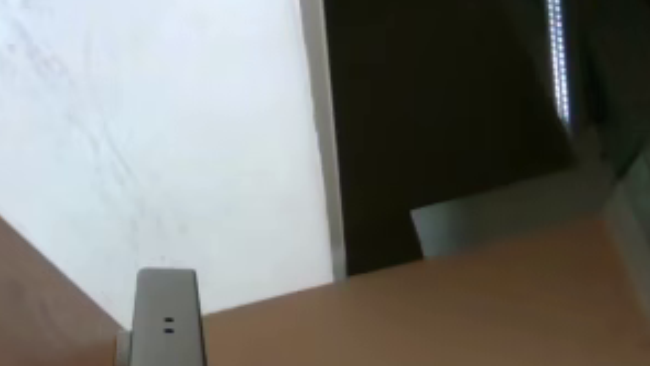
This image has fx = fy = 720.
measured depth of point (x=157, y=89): 64.4 cm
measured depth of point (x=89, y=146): 68.5 cm
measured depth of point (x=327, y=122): 77.5 cm
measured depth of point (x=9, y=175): 68.7 cm
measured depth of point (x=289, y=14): 61.3 cm
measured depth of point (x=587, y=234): 116.9 cm
